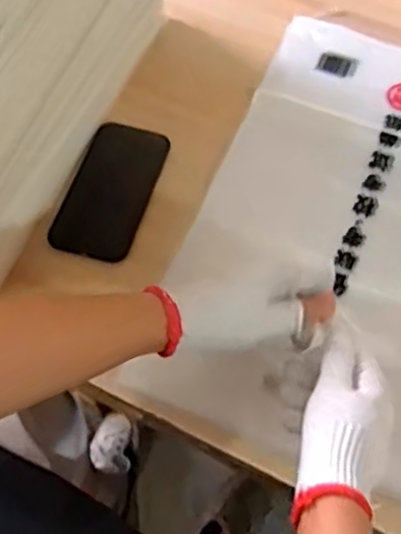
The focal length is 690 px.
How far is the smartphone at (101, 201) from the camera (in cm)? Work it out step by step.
Edges: (135, 127), (82, 257)
Actual size across the view ≈ 13.9 cm
Apparent size = √((135 - 82)² + (257 - 127)²) = 140 px
Distance from the camera = focal length × actual size / apparent size = 690 × 13.9 / 140 = 68.5 cm
